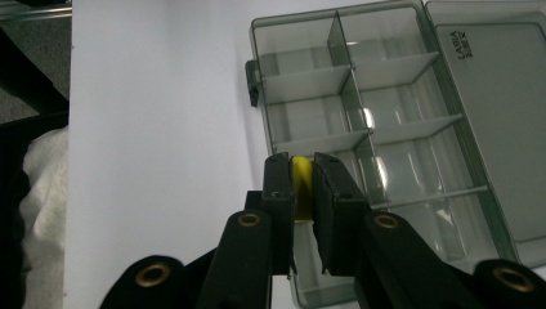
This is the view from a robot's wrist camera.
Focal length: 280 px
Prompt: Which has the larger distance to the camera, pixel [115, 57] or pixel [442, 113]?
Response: pixel [115, 57]

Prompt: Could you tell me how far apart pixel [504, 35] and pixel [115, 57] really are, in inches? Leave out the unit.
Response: 13.3

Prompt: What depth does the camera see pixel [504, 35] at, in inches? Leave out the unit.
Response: 9.4

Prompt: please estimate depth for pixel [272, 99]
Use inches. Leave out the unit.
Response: 8.7

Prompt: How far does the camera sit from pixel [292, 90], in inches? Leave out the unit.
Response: 8.4

